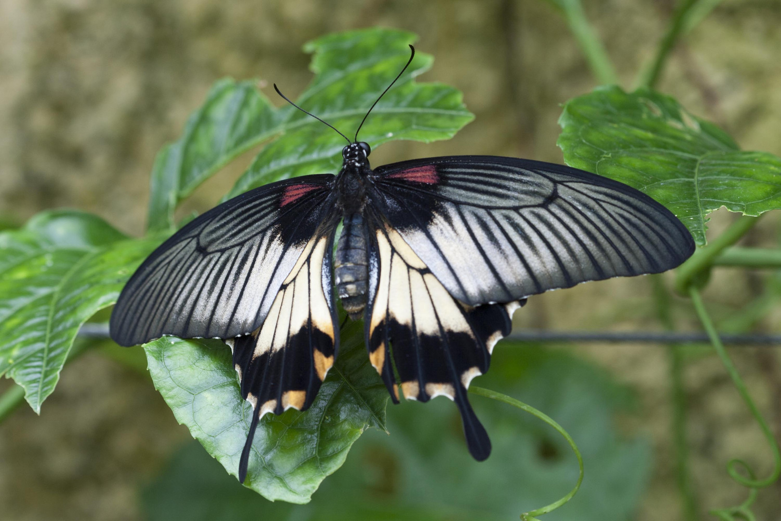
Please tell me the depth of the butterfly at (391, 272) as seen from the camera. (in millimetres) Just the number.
203

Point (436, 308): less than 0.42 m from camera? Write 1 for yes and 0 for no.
1

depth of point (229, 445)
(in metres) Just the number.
0.182

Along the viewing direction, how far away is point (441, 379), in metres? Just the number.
0.185

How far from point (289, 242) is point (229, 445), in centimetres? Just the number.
4.9

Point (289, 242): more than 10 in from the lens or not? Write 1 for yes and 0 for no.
0

